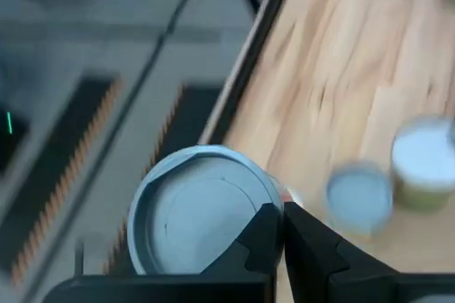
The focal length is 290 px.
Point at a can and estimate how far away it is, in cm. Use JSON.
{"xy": [204, 190], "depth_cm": 12.1}
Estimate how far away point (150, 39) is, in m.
2.20
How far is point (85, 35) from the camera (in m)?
2.57
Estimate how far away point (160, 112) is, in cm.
185.4
